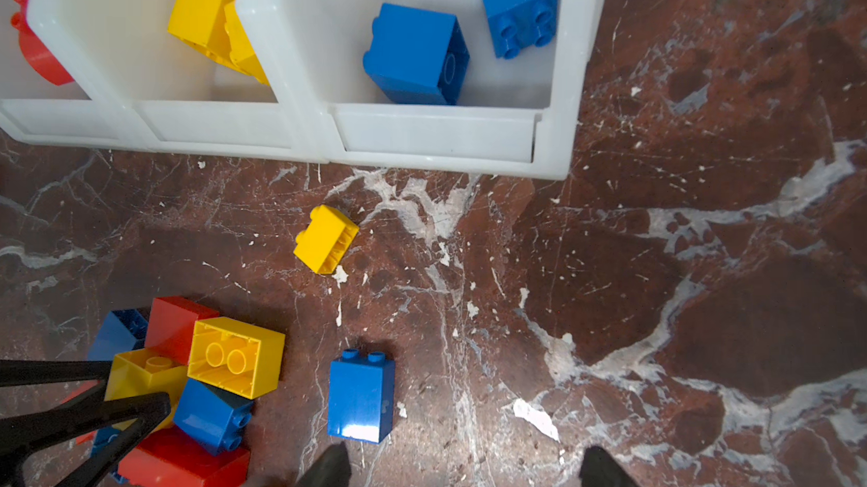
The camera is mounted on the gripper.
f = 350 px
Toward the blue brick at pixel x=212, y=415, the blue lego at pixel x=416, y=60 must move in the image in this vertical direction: down.
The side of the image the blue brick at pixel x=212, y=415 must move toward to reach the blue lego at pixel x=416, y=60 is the right.
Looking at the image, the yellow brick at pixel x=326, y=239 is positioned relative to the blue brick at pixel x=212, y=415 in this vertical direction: up.
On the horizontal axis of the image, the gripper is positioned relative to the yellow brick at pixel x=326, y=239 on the right.
